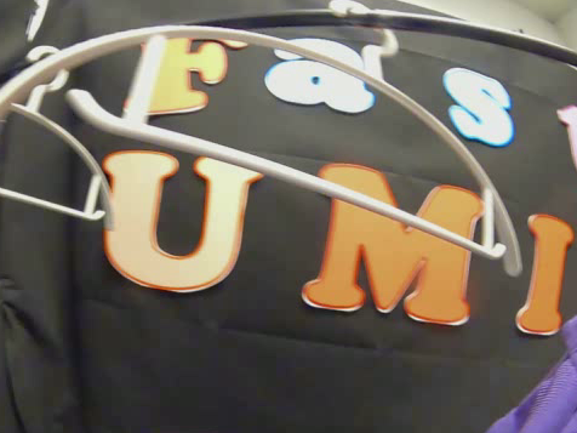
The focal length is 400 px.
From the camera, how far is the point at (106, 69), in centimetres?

The point at (106, 69) sits about 78.9 centimetres away.

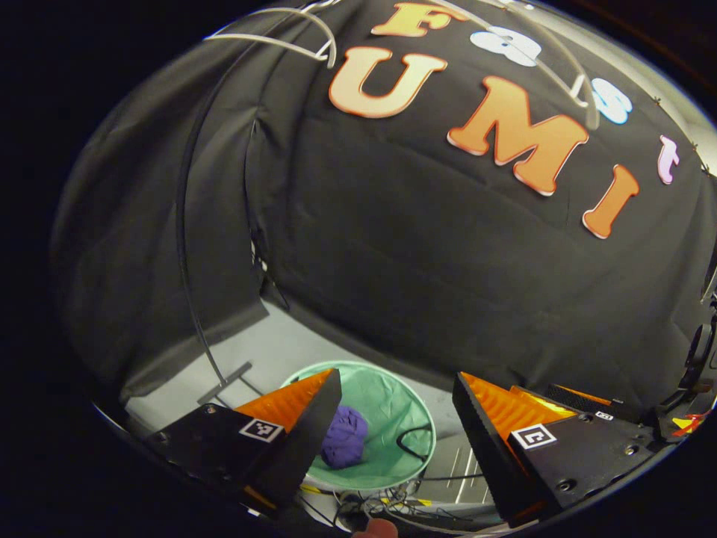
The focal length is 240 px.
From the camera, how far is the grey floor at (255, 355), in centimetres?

The grey floor at (255, 355) sits about 86.1 centimetres away.

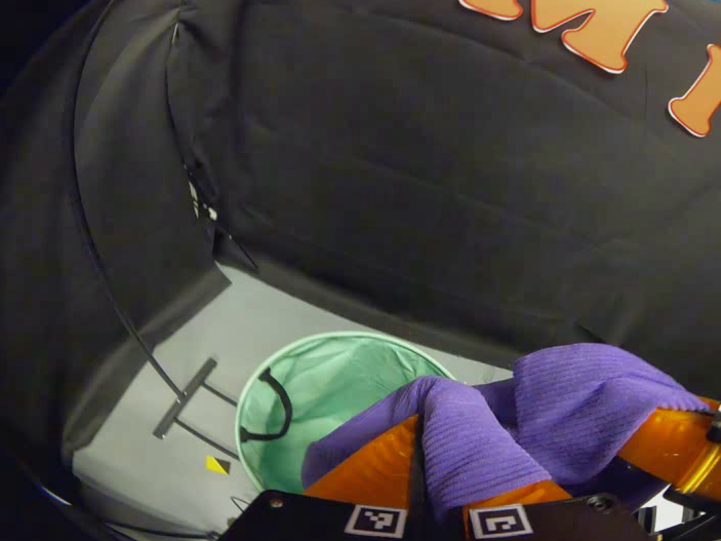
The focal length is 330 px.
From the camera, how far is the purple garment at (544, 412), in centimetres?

The purple garment at (544, 412) sits about 11.8 centimetres away.

